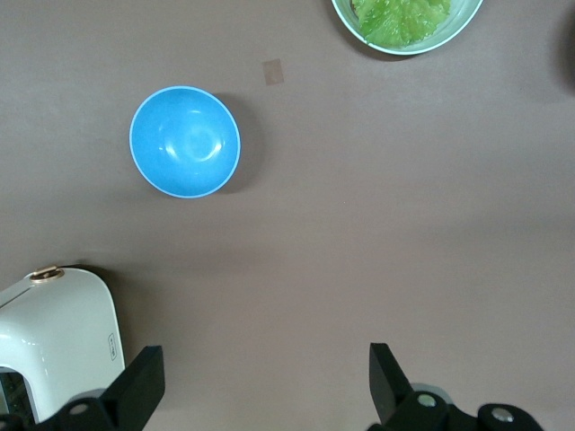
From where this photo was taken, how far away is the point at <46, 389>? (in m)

0.39

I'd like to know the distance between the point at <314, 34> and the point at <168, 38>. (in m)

0.19

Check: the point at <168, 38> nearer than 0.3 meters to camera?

No

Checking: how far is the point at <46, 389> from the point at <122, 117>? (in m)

0.34

